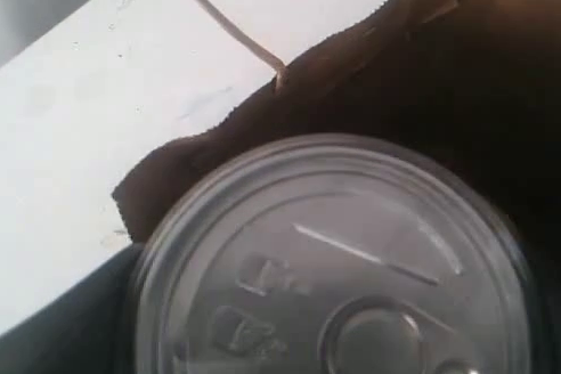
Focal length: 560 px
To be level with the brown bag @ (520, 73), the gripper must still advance 21.4 centimeters.
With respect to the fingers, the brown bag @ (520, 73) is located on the right.
